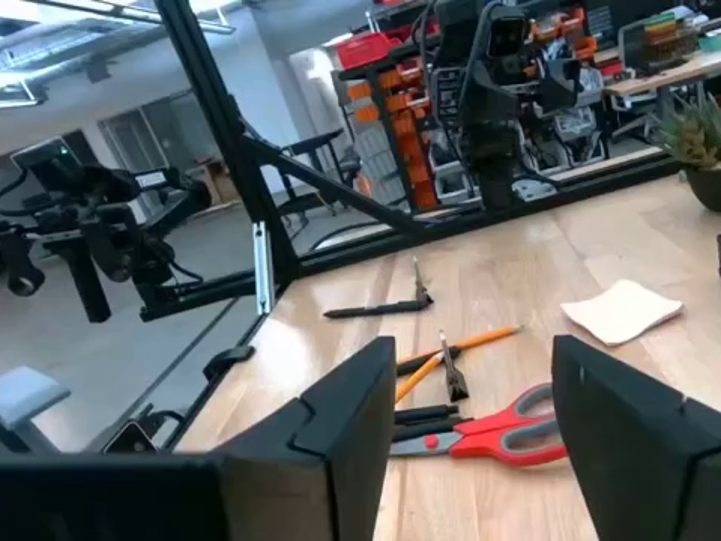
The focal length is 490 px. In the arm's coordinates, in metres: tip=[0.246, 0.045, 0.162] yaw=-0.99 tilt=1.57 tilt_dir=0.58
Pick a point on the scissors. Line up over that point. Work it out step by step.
Scissors: at (484, 436)
Going straight down, the gripper lands: below the image
Error right in the image ≈ -0.020 m
Error up in the image ≈ 0.170 m
Image right, in the arm's axes = (cos(yaw), sin(yaw)) = (cos(-0.99), sin(-0.99)) = (0.549, -0.836)
Image up, in the arm's axes = (-sin(yaw), cos(yaw)) = (0.836, 0.549)
Move = error right × image right + error up × image up = -0.020 × (0.549, -0.836) + 0.170 × (0.836, 0.549) = (0.131, 0.110) m
Target = tip + move = (0.246, 0.045) + (0.131, 0.110) = (0.377, 0.155) m
Length of the move = √(0.131² + 0.110²) = 0.171 m
Lined up before the move (within 0.02 m)? 0.171 ≥ 0.02, so no
